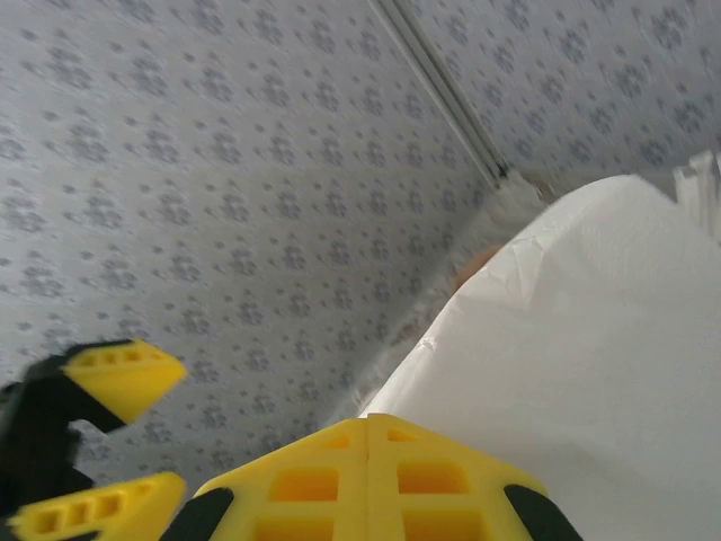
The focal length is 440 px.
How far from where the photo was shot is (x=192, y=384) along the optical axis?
0.696 meters

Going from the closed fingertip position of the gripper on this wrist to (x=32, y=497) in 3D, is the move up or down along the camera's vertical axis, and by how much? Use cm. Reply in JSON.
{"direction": "down", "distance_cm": 8.1}

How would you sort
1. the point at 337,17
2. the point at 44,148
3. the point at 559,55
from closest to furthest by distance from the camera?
the point at 44,148
the point at 559,55
the point at 337,17

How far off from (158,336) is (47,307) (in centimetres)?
14.4

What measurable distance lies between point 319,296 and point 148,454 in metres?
0.369

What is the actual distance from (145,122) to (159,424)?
44.9 cm

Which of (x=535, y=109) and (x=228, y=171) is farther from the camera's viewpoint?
(x=535, y=109)

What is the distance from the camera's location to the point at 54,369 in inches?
10.09

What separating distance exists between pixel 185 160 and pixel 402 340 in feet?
1.509

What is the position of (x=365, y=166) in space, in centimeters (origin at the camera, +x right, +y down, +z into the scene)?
(0.6, -18.3, 77.0)

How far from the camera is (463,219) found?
928 millimetres

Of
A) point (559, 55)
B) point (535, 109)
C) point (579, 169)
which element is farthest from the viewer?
point (579, 169)

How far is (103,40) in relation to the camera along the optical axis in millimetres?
530

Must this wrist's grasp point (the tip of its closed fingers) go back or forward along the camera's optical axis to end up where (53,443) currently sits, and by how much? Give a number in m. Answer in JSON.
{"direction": "forward", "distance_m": 0.161}

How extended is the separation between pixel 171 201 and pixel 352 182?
296 millimetres

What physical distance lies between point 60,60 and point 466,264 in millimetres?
658

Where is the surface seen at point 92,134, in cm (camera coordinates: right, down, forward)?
(-33.8, -17.1, 54.7)

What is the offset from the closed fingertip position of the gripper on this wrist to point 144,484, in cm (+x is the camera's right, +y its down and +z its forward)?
(-10.2, 6.3, 10.9)

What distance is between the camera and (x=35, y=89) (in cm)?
50.8

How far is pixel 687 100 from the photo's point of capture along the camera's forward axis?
1.779ft

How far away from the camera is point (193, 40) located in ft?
1.905

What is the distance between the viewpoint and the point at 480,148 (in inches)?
34.71

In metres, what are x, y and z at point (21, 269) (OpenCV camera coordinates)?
(-0.423, -0.001, 0.541)

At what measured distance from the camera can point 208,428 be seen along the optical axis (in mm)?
730

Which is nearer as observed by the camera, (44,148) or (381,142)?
(44,148)

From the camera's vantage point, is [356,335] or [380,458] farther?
[356,335]

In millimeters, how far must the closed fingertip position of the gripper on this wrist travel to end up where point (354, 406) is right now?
711
